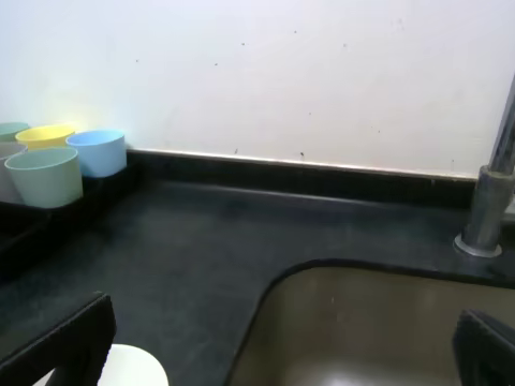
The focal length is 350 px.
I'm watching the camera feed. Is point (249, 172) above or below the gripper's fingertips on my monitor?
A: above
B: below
A

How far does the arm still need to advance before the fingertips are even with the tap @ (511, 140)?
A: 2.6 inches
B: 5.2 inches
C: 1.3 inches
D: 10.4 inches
D

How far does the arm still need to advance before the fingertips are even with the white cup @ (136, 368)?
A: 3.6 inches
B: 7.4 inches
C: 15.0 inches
A

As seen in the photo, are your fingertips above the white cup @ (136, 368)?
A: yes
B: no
A

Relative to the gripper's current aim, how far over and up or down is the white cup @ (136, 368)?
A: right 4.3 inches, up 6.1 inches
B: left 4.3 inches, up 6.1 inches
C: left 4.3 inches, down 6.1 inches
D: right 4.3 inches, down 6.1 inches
C

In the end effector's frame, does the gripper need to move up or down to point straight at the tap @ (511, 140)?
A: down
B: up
A

